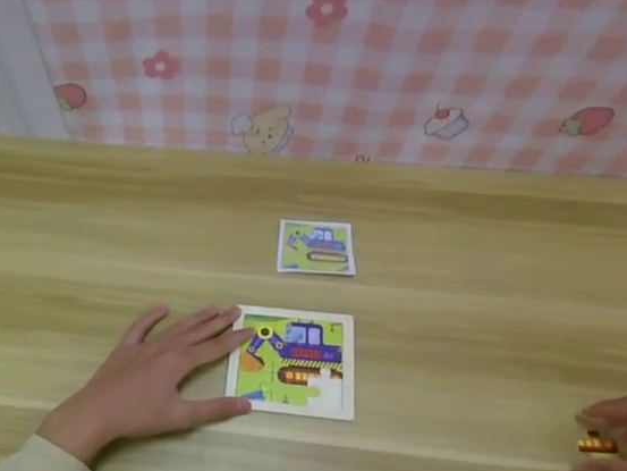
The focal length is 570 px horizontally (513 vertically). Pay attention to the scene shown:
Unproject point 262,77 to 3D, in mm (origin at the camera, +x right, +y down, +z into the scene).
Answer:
(-53, -171, 584)

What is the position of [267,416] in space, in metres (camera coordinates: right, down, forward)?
(-0.037, 0.168, 0.463)

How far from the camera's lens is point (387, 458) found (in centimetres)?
46.6

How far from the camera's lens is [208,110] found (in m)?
0.616

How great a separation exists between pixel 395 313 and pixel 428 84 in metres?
0.240

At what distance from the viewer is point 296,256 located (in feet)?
1.897

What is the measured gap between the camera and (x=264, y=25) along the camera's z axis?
0.539m

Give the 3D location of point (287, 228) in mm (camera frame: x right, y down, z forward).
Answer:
(-28, -7, 600)

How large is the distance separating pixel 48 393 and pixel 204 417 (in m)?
0.144

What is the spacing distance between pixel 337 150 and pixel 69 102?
29.5 centimetres

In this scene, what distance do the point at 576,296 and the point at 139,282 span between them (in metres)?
0.402

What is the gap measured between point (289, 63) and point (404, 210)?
202 millimetres

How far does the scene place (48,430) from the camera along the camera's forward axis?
377 mm

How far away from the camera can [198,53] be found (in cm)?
55.9

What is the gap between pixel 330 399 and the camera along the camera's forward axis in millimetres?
484

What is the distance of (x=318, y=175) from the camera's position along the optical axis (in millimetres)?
658

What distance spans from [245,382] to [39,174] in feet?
1.136

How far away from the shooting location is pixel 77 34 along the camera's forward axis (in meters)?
0.518
